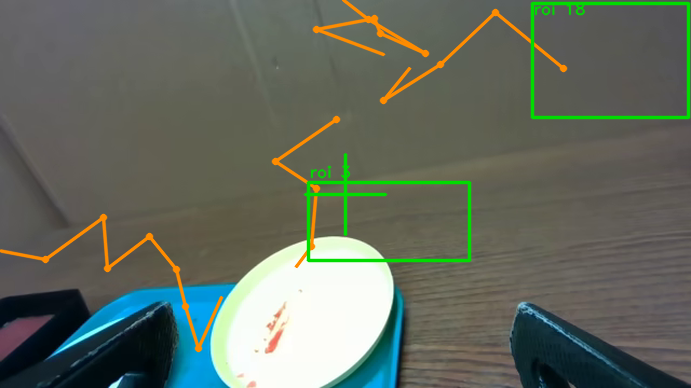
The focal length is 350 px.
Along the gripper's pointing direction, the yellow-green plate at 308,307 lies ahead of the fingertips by 0.21 m.
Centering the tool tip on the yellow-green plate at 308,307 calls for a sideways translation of 0.04 m to the left.
